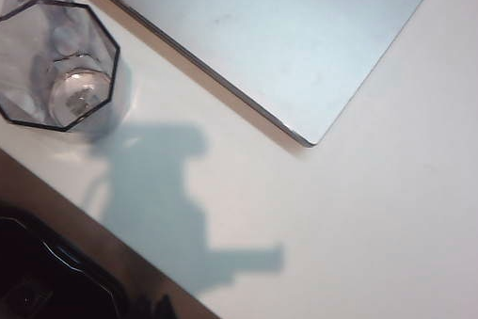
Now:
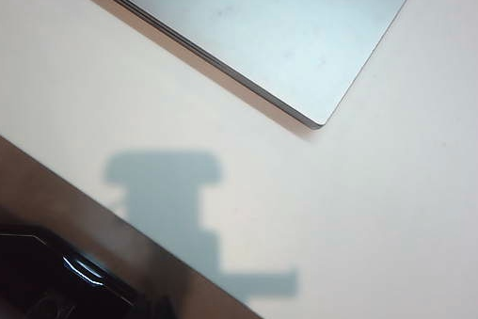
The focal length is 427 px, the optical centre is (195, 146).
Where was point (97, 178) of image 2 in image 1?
[80, 184]
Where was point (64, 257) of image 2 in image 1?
[43, 241]
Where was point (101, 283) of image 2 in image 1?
[79, 270]
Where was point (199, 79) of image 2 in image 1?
[191, 87]
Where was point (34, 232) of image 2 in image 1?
[14, 215]
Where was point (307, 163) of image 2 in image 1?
[296, 181]
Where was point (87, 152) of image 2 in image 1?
[70, 157]
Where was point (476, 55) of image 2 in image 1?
[474, 79]
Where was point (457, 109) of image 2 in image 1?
[451, 134]
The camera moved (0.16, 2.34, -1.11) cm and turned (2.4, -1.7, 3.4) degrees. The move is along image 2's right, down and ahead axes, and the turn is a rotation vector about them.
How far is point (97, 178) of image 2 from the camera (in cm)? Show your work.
In image 1: (80, 184)
Lens distortion: small
Corrected for the turn = (80, 184) rotated by (-2.4, 1.7, -3.4) degrees = (96, 208)
Disparity in y = 208 - 178 = 30 px
Pixels from centre = 208 - 146 = 62 px
Depth = (focal length × move down - pixels from centre × move ahead) / disparity = (427 × 2.34 - 62 × (-1.11)) / 30 = (999.18 - (-68.82)) / 30 = 1068 / 30 = 35.6 cm
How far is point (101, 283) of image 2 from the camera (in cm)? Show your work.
In image 1: (79, 270)
Lens distortion: small
Corrected for the turn = (79, 270) rotated by (-2.4, 1.7, -3.4) degrees = (99, 295)
Disparity in y = 295 - 283 = 12 px
Pixels from centre = 295 - 146 = 149 px
Depth = (focal length × move down - pixels from centre × move ahead) / disparity = (427 × 2.34 - 149 × (-1.11)) / 12 = (999.18 - (-165.39)) / 12 = 1164.57 / 12 = 97.0 cm
